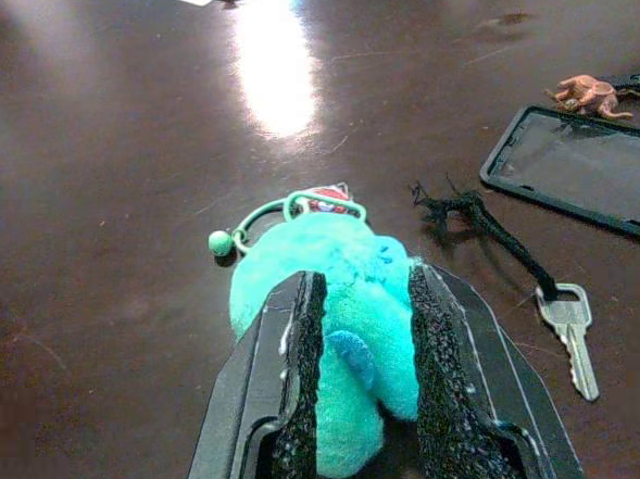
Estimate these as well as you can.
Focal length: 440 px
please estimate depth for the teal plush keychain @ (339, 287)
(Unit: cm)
14.4
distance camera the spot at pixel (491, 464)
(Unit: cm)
6.4
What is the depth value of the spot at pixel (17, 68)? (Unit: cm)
39.0
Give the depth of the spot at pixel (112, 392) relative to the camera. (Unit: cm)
18.9
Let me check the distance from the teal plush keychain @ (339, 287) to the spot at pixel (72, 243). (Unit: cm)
17.8
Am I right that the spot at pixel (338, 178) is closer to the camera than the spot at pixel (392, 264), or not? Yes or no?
No
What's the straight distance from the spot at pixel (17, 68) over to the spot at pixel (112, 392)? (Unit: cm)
34.8
